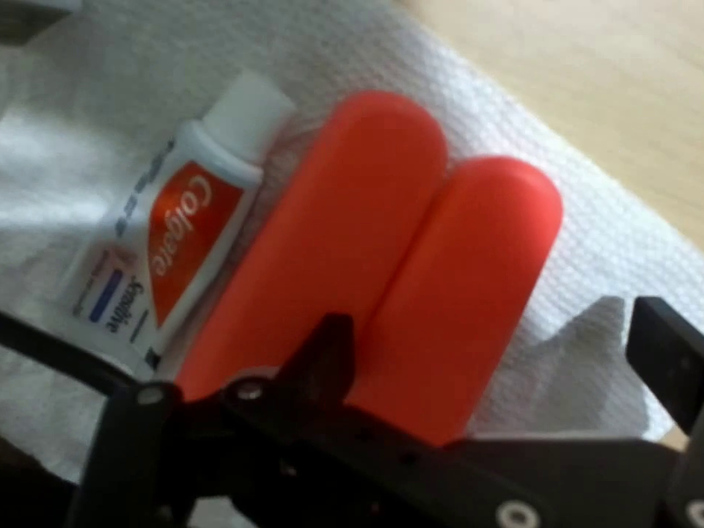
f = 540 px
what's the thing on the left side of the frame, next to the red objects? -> Colgate Sensitive toothpaste tube
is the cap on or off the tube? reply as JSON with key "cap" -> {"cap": "on"}
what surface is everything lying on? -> white paper towel on a light wood table
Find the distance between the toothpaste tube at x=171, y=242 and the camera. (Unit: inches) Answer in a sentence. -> The z-distance from the camera to the toothpaste tube at x=171, y=242 is 6.4 in.
